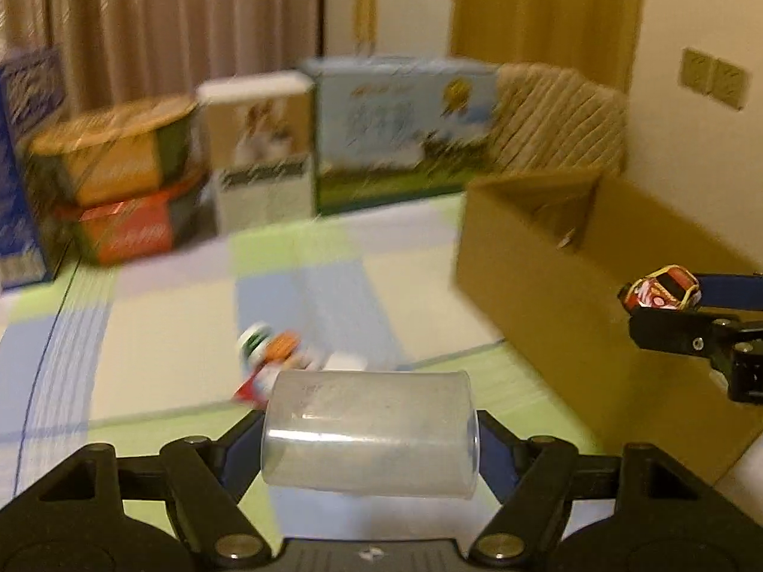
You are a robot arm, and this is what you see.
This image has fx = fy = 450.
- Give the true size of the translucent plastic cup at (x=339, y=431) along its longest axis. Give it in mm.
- about 65 mm
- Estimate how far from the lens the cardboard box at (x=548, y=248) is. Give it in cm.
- about 31.9 cm
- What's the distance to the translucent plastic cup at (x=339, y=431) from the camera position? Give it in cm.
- about 13.3 cm
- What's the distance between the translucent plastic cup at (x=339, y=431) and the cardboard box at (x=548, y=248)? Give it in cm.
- about 25.0 cm
